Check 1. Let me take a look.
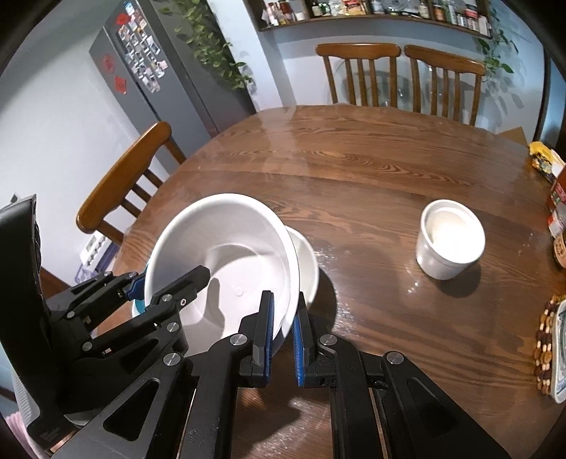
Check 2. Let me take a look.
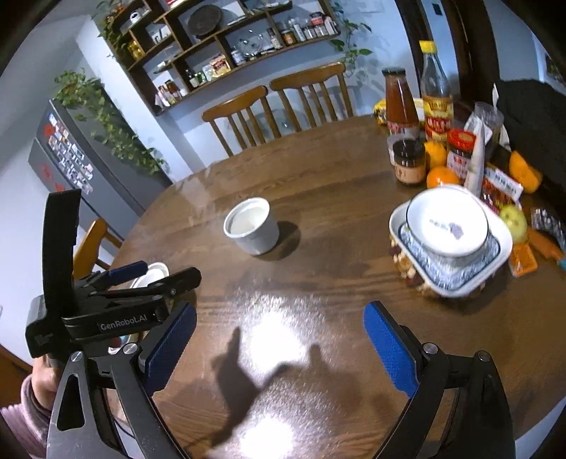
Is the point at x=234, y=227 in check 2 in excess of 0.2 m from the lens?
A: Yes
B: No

A

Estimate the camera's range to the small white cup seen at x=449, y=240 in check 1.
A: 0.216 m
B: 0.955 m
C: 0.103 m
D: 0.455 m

A

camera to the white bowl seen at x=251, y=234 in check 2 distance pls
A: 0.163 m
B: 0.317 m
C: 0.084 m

B

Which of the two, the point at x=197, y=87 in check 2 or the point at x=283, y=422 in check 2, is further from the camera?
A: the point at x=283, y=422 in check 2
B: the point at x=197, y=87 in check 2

B

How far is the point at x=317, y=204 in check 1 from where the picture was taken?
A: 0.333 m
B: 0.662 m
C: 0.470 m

A

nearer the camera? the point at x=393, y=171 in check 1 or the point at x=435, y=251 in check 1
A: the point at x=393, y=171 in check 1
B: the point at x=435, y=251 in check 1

B

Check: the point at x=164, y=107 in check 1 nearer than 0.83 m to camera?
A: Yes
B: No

B

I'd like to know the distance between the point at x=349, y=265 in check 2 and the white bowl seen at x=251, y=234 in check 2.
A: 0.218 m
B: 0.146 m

B

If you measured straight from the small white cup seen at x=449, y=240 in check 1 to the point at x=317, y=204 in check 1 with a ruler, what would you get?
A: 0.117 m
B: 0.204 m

B

